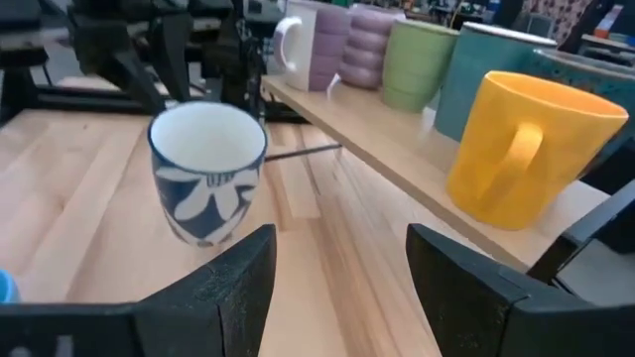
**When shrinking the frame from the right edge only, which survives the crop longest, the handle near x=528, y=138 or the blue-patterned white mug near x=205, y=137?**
the blue-patterned white mug

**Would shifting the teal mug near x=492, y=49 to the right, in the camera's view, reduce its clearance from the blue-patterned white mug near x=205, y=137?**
no

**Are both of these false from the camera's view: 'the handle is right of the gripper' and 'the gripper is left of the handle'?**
no

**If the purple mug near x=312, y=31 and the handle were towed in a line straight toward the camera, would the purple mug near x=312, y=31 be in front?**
no

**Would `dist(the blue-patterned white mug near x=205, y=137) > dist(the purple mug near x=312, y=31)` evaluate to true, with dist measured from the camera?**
no

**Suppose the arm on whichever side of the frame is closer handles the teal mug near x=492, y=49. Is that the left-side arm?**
no

